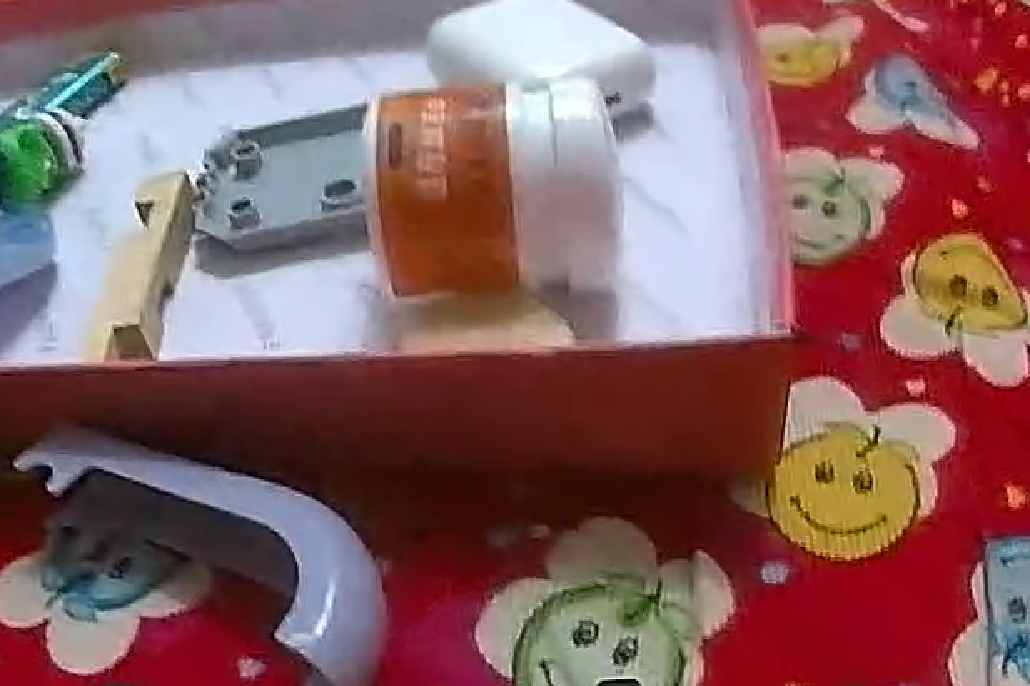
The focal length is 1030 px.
### I'd like to know the width of the orange label. Use a full sentence.
Edge to edge, the orange label spans 2.4 centimeters.

### The length of the orange label is what? Use a full sentence.
The overall length of the orange label works out to 3.6 centimeters.

### How far is the orange label from me, looking through this camera? Use a full sentence.
The distance from the camera to the orange label is 17.1 centimeters.

